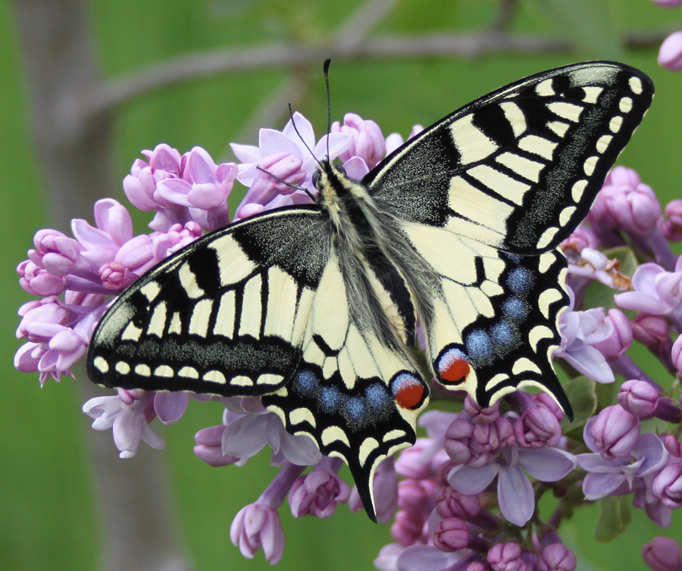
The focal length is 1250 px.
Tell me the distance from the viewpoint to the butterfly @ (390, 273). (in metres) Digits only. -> 0.156
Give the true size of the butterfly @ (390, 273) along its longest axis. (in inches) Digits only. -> 2.9
